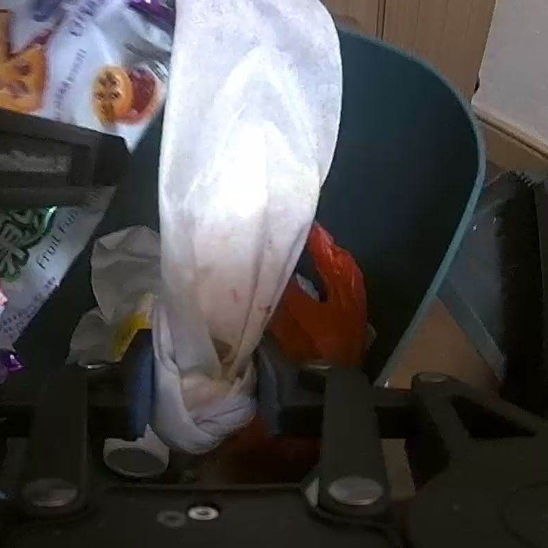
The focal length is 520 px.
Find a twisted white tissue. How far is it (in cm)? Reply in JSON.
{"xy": [250, 138], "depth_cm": 12.3}
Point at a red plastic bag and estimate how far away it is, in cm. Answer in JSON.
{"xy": [327, 297], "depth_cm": 27.7}
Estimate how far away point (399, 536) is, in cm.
4.8
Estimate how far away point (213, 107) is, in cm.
12.4
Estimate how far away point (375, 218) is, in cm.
27.1
